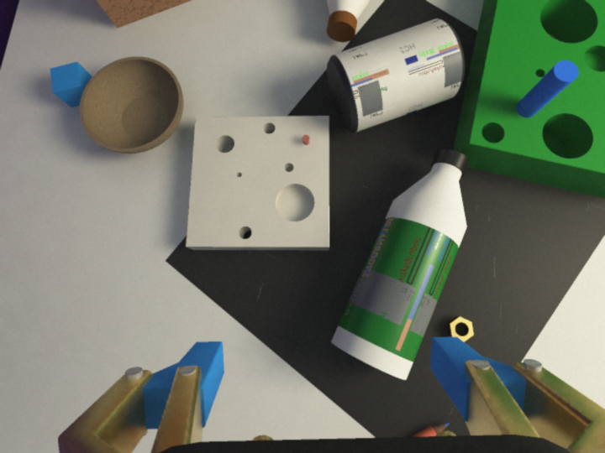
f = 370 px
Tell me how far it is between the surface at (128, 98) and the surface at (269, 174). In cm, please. roughly 18.6 cm
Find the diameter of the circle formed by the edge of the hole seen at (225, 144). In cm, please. roughly 1.9 cm
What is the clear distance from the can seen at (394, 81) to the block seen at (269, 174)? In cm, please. roughly 1.2 cm
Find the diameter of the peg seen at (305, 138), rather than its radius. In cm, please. roughly 0.7 cm
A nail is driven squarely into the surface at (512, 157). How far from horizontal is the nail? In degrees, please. roughly 2 degrees
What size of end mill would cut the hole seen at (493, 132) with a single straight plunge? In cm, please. roughly 2.0 cm
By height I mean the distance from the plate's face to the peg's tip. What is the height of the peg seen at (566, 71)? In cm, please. roughly 5.6 cm
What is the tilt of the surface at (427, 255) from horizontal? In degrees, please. roughly 10 degrees
